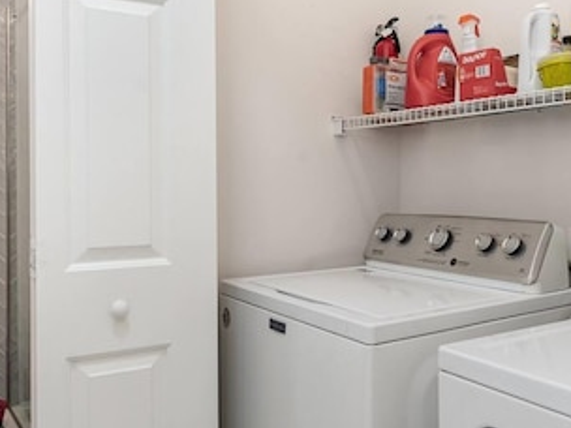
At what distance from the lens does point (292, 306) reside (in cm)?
145

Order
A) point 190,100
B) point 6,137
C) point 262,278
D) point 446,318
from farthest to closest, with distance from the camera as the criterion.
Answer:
point 6,137
point 262,278
point 190,100
point 446,318

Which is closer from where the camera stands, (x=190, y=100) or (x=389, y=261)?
(x=190, y=100)

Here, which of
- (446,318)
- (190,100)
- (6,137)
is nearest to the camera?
(446,318)

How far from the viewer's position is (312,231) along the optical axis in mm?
2078

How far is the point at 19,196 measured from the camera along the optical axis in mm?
2467

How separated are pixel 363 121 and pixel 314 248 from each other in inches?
19.3

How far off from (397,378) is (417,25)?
148 cm

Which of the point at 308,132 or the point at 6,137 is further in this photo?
the point at 6,137

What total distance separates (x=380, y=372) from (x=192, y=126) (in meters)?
0.81

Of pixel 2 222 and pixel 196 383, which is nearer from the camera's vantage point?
pixel 196 383

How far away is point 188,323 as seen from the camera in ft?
5.14

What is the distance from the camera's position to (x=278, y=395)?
1497 millimetres

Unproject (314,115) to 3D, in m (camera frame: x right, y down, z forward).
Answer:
(0.11, -0.36, 2.07)

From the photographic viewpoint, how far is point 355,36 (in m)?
2.16

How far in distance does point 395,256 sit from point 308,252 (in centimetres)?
33

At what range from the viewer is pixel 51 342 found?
1.43 m

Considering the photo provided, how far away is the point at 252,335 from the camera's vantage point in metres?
1.63

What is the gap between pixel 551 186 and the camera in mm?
1700

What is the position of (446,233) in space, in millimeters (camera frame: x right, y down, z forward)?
(495, 60, 1723)

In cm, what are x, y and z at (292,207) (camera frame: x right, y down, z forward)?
(3, -2, 204)

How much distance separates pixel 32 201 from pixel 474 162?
4.47 feet

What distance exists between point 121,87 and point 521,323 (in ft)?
3.75
